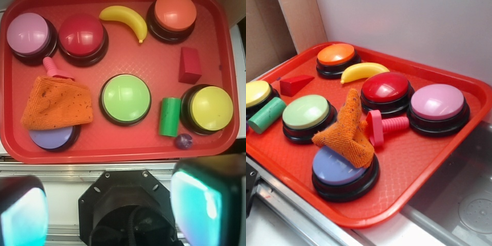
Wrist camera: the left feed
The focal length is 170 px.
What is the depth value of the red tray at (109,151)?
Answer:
28.6 centimetres.
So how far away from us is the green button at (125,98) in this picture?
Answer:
26.7 centimetres.
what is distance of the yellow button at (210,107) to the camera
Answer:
26.6 centimetres.
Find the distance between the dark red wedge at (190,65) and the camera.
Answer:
28.3 centimetres.
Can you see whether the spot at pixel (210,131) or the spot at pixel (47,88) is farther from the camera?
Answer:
The spot at pixel (210,131).
